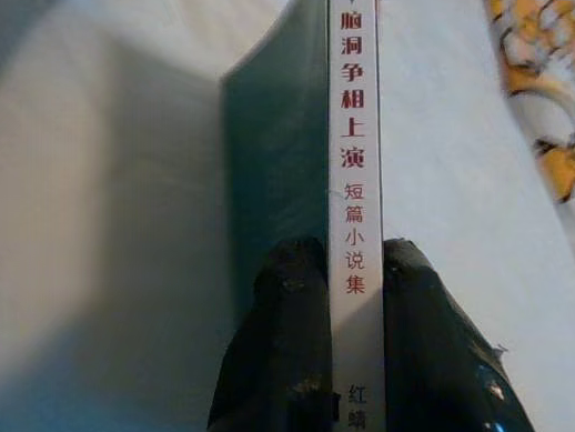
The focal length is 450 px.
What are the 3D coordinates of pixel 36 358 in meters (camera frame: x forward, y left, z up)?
(0.144, 0.078, -0.044)

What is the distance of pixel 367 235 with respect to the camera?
0.251 ft

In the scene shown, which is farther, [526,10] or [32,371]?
[526,10]

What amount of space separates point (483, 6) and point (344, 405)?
57.0cm

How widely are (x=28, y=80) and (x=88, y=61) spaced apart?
0.085ft

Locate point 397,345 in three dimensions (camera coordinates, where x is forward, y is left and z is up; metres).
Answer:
(0.064, -0.016, -0.019)

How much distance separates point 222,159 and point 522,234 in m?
0.325

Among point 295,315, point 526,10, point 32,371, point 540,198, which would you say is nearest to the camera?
point 295,315

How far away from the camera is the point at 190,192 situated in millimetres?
195

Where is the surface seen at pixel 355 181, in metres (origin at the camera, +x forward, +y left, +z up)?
(0.080, -0.012, 0.006)

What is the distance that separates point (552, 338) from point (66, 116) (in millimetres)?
419

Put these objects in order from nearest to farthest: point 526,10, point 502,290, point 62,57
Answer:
point 62,57
point 502,290
point 526,10

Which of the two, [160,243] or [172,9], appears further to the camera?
[172,9]

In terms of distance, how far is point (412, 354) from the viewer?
2.43 inches

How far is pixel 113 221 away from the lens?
17.2 centimetres

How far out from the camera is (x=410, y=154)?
324 mm

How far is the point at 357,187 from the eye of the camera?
79mm

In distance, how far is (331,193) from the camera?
0.080 meters

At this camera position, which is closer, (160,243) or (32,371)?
(32,371)

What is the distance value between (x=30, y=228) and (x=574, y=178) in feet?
1.826

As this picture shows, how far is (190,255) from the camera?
18.5 cm

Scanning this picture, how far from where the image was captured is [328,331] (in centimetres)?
6.9

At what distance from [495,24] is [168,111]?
481 millimetres
